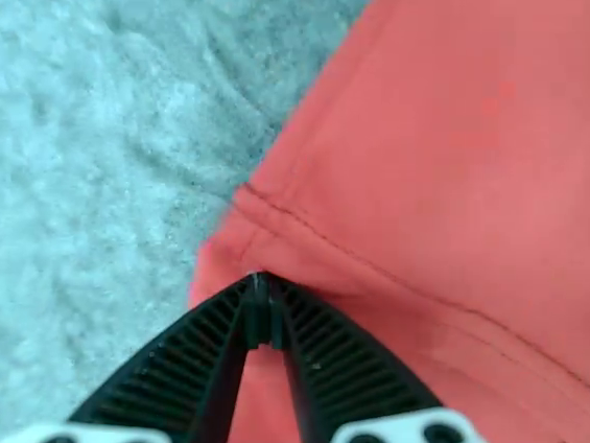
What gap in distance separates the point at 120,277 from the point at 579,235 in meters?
0.125

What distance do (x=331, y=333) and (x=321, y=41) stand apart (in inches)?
2.90

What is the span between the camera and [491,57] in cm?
12.1

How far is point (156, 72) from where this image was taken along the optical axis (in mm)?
124

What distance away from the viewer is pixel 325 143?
126 millimetres

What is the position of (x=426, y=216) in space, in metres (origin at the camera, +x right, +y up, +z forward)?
(0.035, 0.001, 0.128)

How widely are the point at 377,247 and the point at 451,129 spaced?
3.7 cm

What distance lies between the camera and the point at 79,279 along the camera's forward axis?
13.5 centimetres

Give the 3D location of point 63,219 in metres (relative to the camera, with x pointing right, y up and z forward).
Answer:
(-0.064, 0.000, 0.131)

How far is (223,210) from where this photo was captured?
13.1 centimetres

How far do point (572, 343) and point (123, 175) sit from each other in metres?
0.131

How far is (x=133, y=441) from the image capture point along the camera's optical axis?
2.84 inches

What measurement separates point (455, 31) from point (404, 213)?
4.8 centimetres

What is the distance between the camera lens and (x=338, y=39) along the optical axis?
0.404 feet

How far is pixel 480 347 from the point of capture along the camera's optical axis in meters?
0.135

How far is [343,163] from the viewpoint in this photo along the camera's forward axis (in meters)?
0.126

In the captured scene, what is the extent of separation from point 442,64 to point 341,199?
0.043 metres

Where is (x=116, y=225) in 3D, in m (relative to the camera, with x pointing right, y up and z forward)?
(-0.050, -0.001, 0.132)
